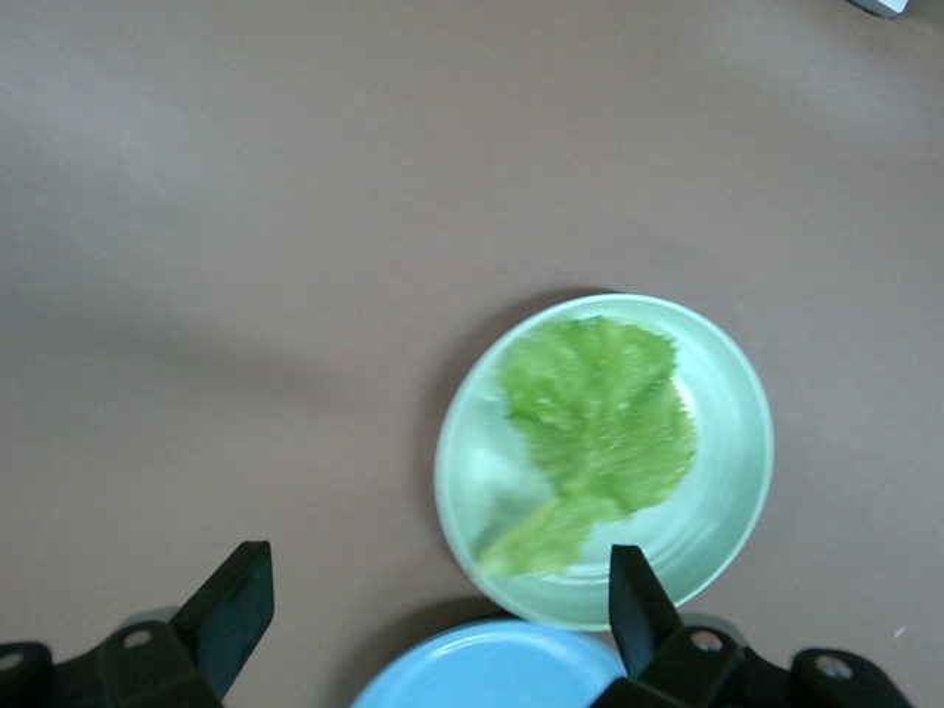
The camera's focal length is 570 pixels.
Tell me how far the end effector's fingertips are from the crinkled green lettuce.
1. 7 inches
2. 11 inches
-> 1
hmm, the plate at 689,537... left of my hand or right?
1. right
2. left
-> 1
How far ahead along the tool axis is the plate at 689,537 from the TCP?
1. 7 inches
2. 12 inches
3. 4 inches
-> 1
